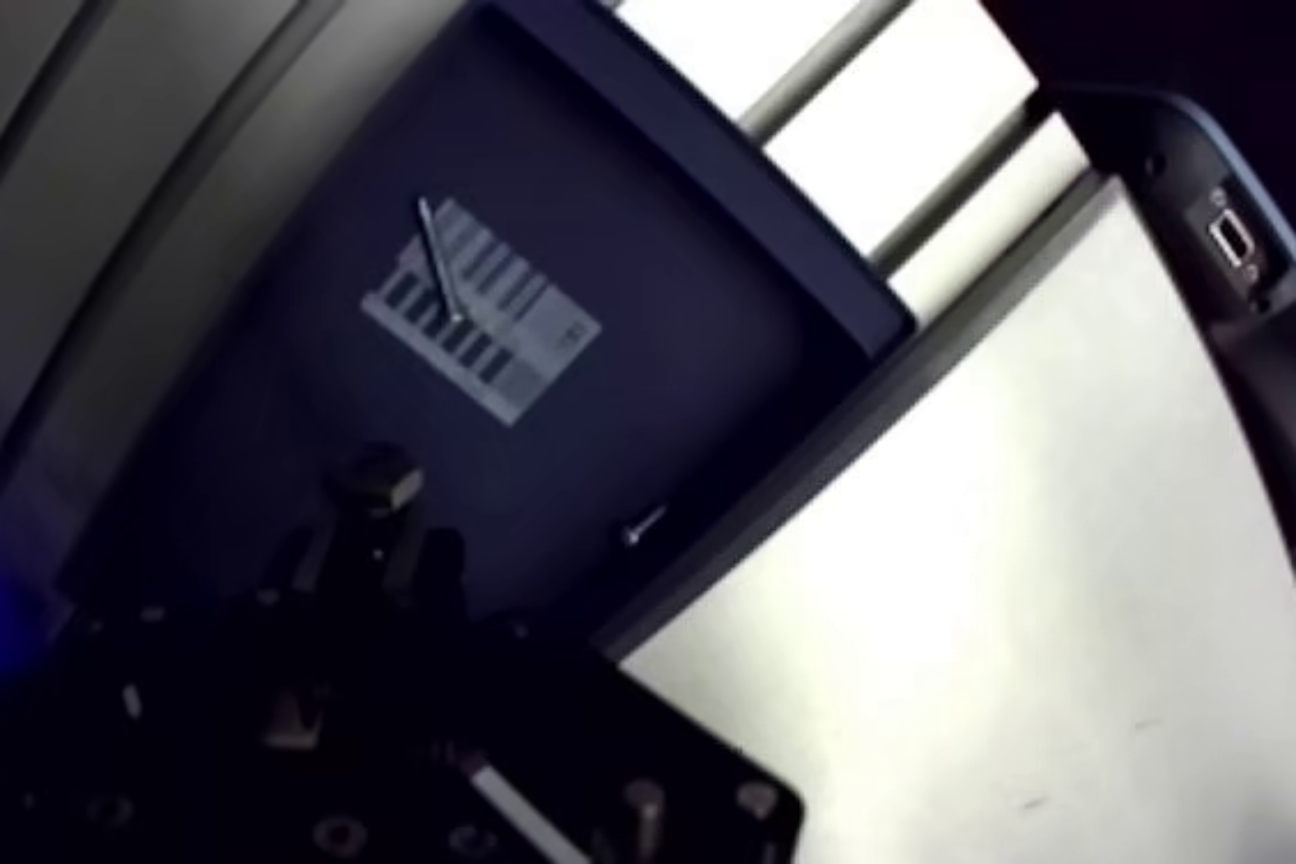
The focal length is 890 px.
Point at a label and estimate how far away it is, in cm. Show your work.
Position in the image: (502, 352)
Edge pixels: (403, 251), (557, 378)
Size in the image = √((557 - 403)² + (378 - 251)²) = 200 px
True size ≈ 5.0 cm
Distance from the camera = focal length · true size / size in the image = 890 · 5.0 / 200 = 22.2 cm
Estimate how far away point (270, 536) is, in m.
0.244
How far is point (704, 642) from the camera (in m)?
0.255
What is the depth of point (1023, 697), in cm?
26.8
